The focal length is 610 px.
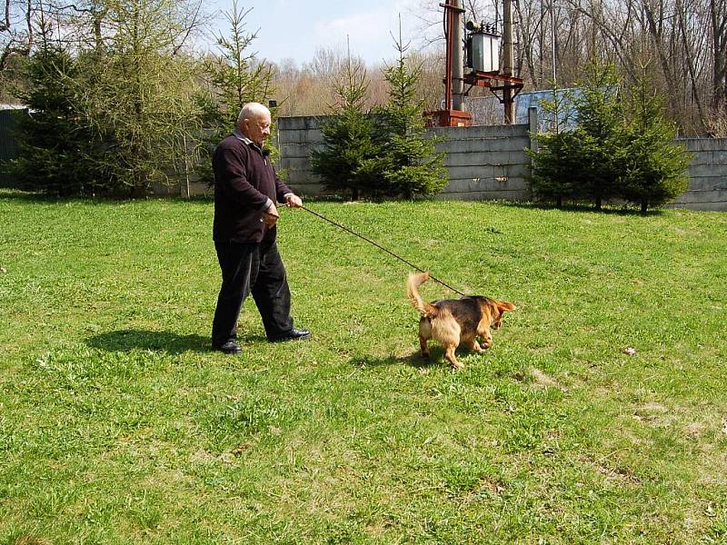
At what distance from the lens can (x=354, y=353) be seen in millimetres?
5109

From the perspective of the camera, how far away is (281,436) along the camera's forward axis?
368 cm

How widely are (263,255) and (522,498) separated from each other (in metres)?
2.98

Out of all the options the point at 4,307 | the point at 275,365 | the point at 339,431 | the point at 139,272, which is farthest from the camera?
the point at 139,272

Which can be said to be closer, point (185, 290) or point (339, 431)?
point (339, 431)

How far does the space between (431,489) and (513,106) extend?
20351mm

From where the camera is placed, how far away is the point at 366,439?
3666 mm

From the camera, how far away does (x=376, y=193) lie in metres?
13.7

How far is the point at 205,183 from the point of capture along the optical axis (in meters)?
14.2

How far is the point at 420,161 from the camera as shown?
532 inches

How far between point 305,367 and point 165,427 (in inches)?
50.9

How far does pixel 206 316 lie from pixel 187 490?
10.3 ft

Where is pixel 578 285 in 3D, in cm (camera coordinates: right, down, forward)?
(253, 15, 722)

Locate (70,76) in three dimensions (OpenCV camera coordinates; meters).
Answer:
(-6.61, -4.41, 13.85)

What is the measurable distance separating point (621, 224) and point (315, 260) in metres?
6.12

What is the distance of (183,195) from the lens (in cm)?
1465

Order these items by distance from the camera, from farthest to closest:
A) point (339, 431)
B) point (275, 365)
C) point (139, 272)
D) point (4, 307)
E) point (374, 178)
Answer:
point (374, 178)
point (139, 272)
point (4, 307)
point (275, 365)
point (339, 431)

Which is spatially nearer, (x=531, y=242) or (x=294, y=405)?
(x=294, y=405)

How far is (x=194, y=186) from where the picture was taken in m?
14.6

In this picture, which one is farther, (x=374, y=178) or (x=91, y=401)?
(x=374, y=178)

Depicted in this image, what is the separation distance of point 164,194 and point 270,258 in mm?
10449

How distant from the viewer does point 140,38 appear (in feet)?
45.0

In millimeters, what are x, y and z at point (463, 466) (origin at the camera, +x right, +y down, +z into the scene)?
(545, 1062, 3363)
